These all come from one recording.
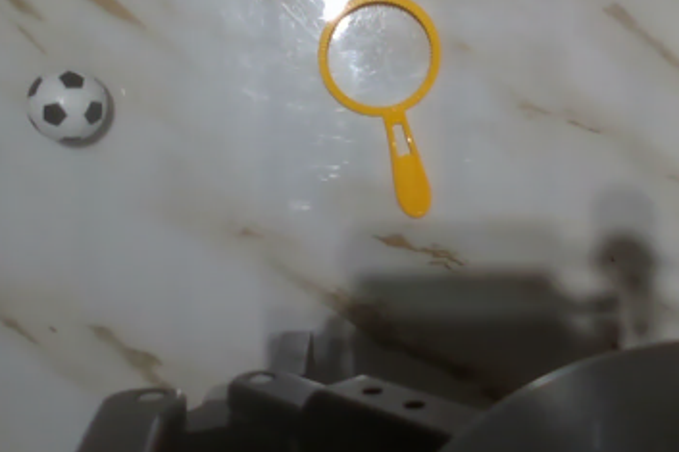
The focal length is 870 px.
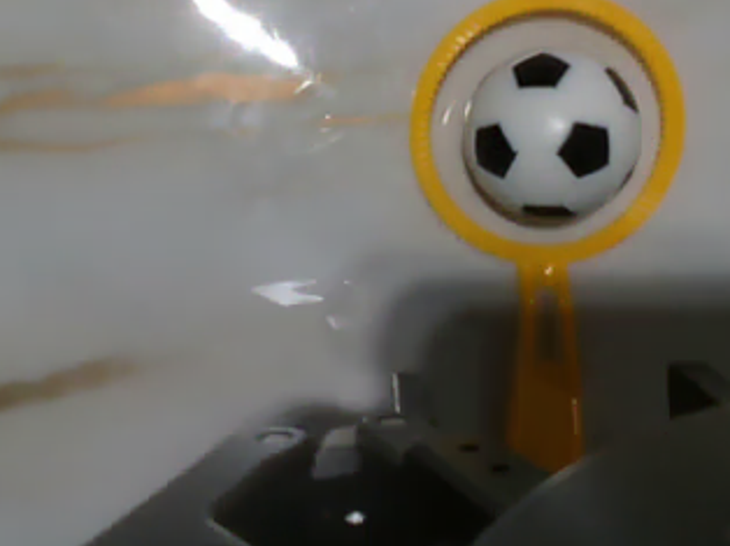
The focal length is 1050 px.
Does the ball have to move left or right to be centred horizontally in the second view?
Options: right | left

left

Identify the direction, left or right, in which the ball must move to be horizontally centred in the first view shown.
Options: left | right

right

